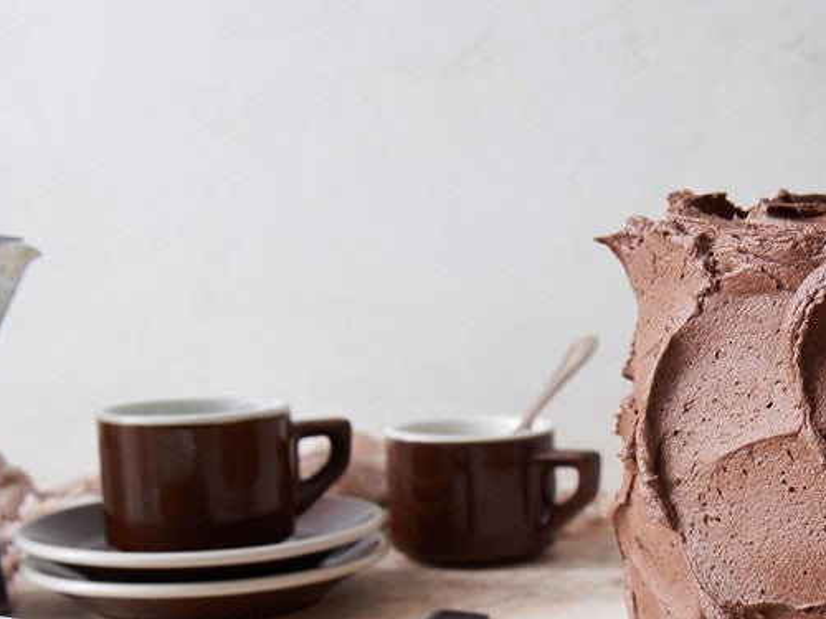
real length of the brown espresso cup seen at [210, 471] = 3 in
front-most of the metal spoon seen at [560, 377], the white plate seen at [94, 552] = The white plate
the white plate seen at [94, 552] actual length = 4 in
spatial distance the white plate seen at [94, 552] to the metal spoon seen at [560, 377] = 7 in
